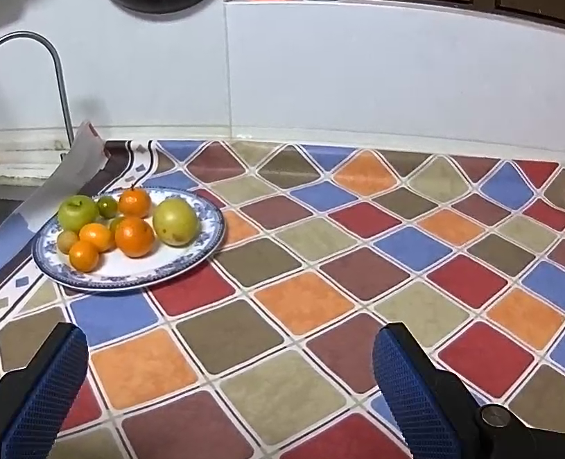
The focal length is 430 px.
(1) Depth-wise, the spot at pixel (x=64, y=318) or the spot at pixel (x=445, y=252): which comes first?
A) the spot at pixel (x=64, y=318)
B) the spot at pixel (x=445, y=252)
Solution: A
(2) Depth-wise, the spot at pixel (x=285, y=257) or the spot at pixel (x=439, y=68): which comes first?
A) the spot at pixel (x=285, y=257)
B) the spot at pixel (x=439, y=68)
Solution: A
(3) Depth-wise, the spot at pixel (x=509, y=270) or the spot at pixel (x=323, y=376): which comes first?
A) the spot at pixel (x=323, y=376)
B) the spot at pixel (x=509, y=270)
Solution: A
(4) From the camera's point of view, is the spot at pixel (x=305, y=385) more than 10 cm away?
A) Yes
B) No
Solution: A
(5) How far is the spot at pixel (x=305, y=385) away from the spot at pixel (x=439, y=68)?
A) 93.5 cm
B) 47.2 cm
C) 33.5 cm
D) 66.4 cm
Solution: B
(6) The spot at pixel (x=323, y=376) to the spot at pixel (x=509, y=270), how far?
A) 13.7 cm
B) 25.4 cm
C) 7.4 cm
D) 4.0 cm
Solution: B
